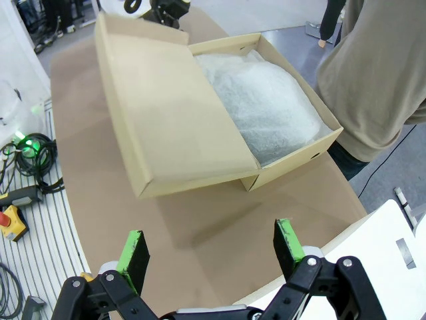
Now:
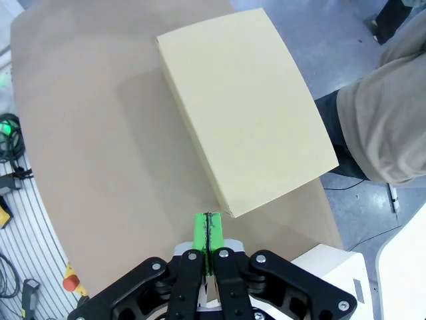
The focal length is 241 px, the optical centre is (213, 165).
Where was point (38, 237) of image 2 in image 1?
[52, 250]
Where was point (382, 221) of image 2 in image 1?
hidden
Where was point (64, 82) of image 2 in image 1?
[100, 97]
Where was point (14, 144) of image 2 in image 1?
[41, 161]
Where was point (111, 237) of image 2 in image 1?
[135, 225]
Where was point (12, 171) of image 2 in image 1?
[36, 183]
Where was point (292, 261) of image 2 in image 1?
[327, 243]
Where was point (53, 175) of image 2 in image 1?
[82, 170]
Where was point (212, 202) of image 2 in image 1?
[237, 187]
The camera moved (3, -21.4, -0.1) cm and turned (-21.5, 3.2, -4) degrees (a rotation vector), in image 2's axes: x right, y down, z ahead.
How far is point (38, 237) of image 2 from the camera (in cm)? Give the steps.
In image 1: (52, 250)
Lens distortion: too large to triangulate
Depth by eye ≈ 55.7 cm
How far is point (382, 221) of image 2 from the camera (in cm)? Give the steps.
In image 1: hidden, so can't triangulate
Depth by eye ≈ 146.2 cm
